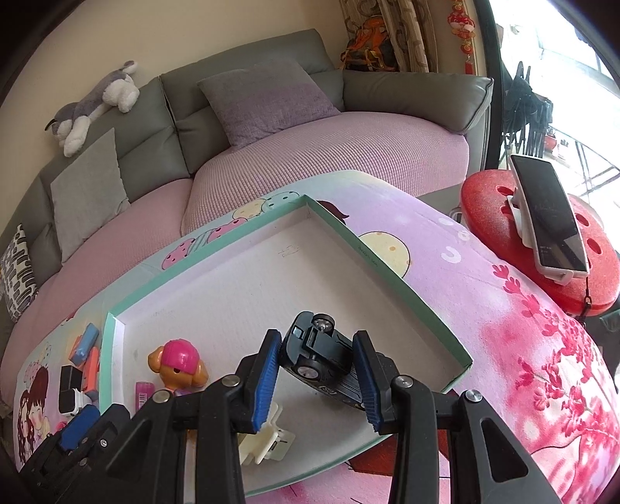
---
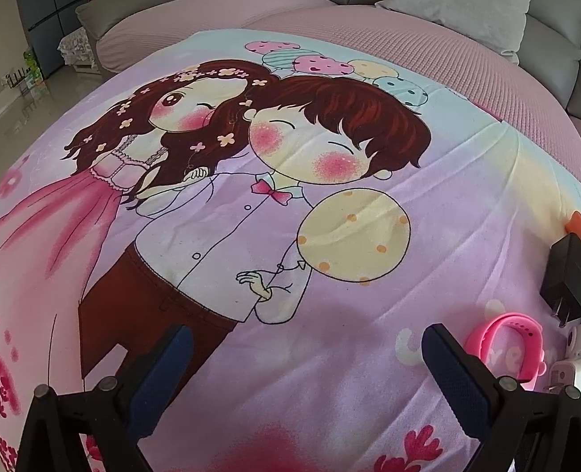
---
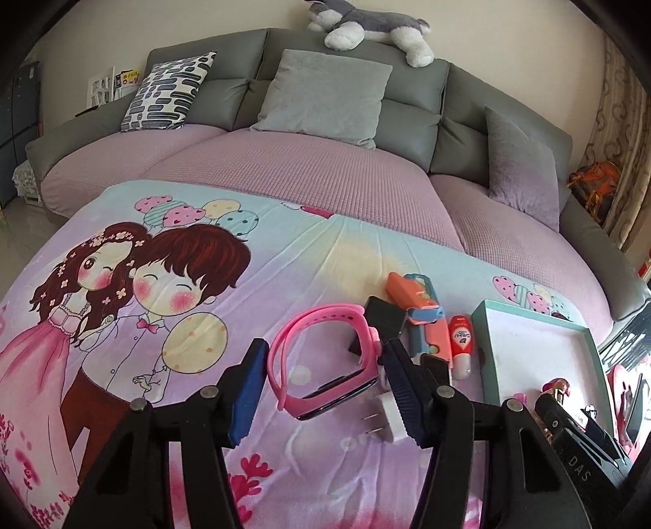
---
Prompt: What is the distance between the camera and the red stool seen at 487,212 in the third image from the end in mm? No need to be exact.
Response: approximately 234 millimetres

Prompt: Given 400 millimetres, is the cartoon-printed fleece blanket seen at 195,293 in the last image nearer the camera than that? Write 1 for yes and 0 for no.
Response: 1

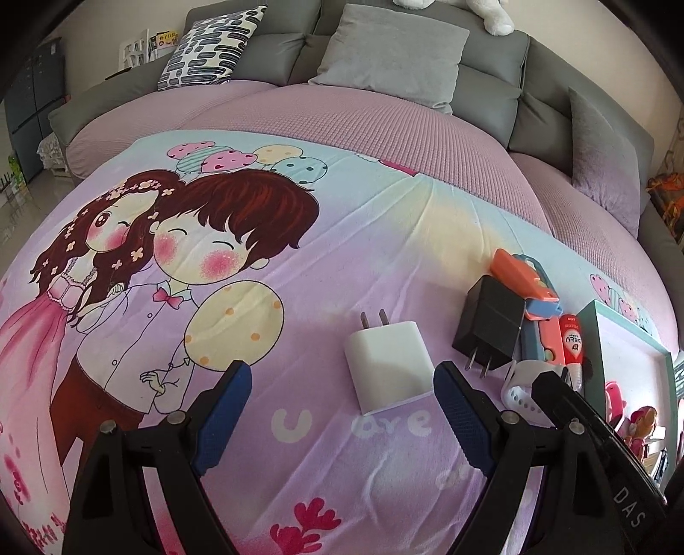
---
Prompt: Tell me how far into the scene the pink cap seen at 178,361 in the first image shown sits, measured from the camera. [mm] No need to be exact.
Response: approximately 145 millimetres

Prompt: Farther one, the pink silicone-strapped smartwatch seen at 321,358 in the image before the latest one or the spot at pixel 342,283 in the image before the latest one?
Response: the spot at pixel 342,283 in the image before the latest one

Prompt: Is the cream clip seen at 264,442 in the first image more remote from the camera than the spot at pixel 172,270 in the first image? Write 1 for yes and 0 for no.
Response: 0

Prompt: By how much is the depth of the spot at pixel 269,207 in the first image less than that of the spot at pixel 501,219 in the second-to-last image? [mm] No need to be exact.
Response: 218 millimetres

